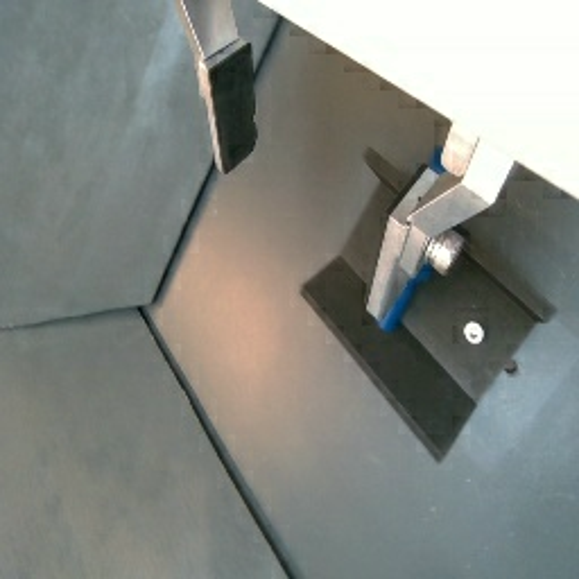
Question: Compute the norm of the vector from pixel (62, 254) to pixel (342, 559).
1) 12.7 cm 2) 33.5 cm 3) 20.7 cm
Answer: 2

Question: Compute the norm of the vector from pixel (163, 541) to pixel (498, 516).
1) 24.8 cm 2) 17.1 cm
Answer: 1

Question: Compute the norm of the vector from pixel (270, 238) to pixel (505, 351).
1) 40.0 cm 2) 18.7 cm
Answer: 2

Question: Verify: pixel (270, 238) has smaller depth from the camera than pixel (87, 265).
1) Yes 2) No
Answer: 1

